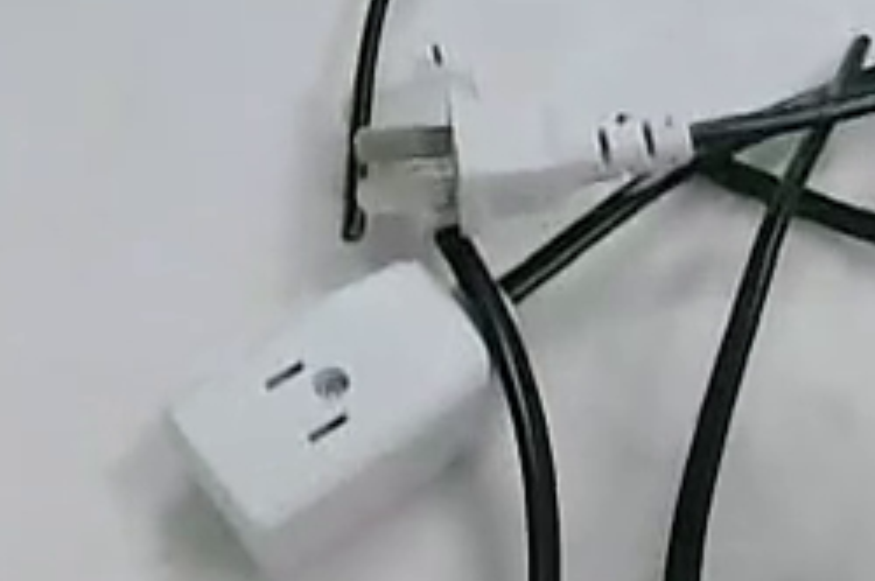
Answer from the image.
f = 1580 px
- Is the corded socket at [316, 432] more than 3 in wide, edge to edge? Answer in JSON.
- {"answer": false}
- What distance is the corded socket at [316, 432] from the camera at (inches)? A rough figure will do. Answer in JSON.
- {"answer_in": 9}
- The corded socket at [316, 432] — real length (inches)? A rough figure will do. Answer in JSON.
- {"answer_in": 2}
